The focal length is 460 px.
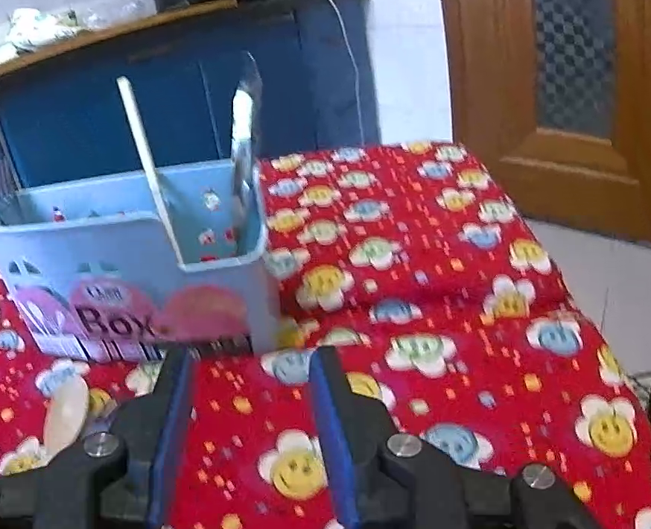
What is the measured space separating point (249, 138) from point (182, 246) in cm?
9.6

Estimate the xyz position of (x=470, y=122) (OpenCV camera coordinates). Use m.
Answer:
(0.491, -0.456, 1.408)

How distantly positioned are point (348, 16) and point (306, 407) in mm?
1396

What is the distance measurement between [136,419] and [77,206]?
25.7 centimetres

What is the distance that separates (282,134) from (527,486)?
1.21 meters

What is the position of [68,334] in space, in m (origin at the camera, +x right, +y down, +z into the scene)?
(-0.173, 0.050, 0.273)

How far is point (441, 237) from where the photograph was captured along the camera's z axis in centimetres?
36.4

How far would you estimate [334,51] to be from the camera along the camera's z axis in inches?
51.57

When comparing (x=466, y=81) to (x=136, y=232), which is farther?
(x=466, y=81)

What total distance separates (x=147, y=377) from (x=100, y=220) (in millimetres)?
106

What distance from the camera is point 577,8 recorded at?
1025 millimetres

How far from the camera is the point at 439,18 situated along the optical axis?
129.4 cm

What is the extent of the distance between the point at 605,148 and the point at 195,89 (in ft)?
3.94

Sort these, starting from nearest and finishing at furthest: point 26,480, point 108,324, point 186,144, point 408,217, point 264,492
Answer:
1. point 26,480
2. point 264,492
3. point 108,324
4. point 408,217
5. point 186,144

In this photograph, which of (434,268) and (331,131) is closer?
(434,268)

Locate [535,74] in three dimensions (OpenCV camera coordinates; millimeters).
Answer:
(663, -558, 1208)

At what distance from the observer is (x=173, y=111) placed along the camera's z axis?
2.933 ft

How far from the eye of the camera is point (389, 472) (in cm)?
7.7

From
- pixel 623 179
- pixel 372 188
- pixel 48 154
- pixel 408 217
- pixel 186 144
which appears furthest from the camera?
pixel 623 179

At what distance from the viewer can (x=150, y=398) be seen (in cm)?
8.9

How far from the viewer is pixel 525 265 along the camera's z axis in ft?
1.06

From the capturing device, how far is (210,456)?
0.21 m

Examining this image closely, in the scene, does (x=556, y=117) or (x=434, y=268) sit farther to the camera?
(x=556, y=117)
